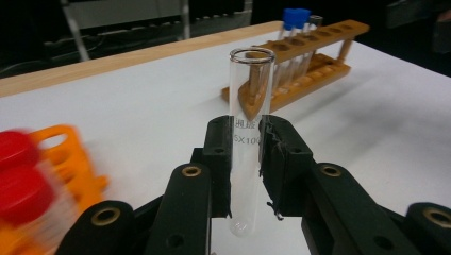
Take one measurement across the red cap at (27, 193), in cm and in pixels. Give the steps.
True span ≈ 2.0 cm
Endpoints: (27, 167), (27, 221)
Span in pixels = 221 − 167 = 54 px
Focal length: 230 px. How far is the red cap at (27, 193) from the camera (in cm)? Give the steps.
Depth = focal length × true span ÷ span in pixels = 230 × 2.0 ÷ 54 = 8.5 cm
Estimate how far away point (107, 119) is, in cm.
28.9
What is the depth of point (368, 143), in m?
0.287
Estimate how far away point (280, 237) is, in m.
0.195
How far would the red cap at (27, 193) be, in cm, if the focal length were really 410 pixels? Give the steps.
Depth = focal length × true span ÷ span in pixels = 410 × 2.0 ÷ 54 = 15.2 cm
